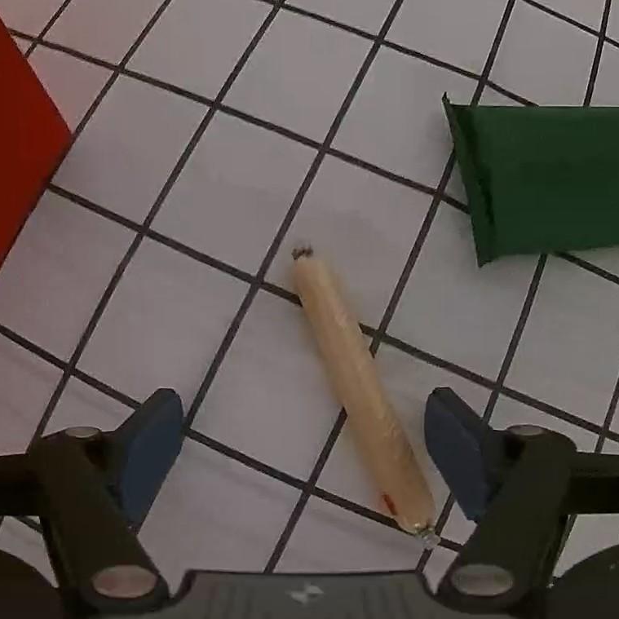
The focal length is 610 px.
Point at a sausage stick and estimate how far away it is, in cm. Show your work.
Position in the image: (381, 439)
Opposite edges: (298, 248), (423, 535)
Apparent size = √((423 - 298)² + (535 - 248)²) = 313 px
Physical size ≈ 8.6 cm
Depth = focal length · physical size / apparent size = 610 · 8.6 / 313 = 16.8 cm
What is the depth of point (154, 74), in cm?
19.3
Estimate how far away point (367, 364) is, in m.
0.161
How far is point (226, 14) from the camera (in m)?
0.201
